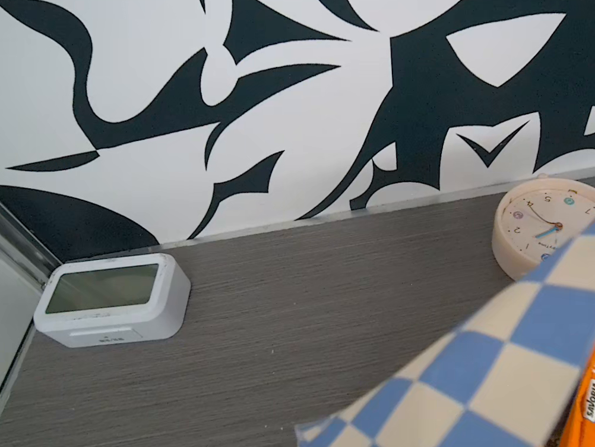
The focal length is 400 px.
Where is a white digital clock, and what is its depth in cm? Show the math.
Position in the image: (117, 299)
Endpoints: (107, 258), (116, 343)
Apparent size = √((116 - 107)² + (343 - 258)²) = 85 px
Actual size ≈ 8.5 cm
Depth = focal length × actual size / apparent size = 400 × 8.5 / 85 = 40.0 cm
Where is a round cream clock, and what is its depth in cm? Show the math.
Position in the image: (544, 213)
Endpoints: (493, 251), (583, 183)
Apparent size = √((583 - 493)² + (251 - 183)²) = 113 px
Actual size ≈ 12.4 cm
Depth = focal length × actual size / apparent size = 400 × 12.4 / 113 = 43.9 cm
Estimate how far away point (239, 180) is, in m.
0.48
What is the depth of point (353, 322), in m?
0.40
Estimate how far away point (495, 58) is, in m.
0.42
